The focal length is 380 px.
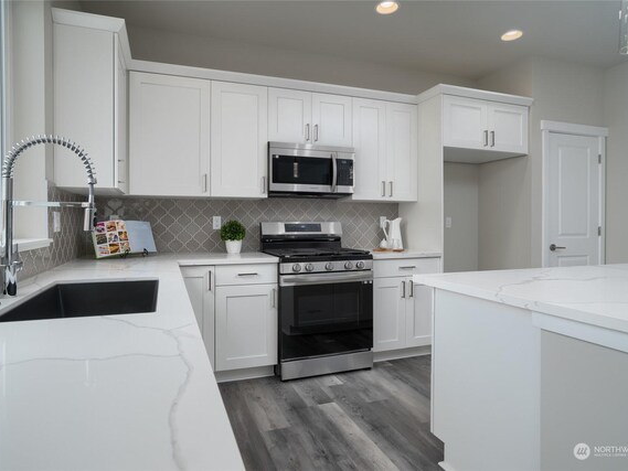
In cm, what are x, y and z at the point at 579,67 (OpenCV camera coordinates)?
(260, -164, 382)

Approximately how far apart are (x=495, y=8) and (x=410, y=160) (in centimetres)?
127

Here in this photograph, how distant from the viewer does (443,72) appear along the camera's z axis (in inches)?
156

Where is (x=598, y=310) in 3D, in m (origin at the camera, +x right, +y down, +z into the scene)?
(0.79, 0.21, 1.09)

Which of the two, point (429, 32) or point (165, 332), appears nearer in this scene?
point (165, 332)

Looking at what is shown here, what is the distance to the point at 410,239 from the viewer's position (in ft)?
11.9

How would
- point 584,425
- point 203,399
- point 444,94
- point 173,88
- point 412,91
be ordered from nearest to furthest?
point 203,399 < point 584,425 < point 173,88 < point 444,94 < point 412,91

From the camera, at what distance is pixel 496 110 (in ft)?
11.4

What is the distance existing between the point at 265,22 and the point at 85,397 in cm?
304

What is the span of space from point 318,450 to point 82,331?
143 centimetres

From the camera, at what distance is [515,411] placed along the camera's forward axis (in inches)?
53.3

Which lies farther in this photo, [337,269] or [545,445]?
[337,269]

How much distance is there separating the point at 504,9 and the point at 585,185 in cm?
202

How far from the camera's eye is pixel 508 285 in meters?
1.51

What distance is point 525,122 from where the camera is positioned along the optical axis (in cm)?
361

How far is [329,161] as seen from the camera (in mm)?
3109

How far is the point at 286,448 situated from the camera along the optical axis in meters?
1.92

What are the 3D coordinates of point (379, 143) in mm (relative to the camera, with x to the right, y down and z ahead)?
(568, -804, 3375)

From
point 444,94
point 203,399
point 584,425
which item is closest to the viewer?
point 203,399

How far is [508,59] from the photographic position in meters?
3.67

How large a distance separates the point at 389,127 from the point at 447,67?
1.06m

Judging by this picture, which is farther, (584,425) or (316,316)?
(316,316)

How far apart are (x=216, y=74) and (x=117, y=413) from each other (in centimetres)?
277
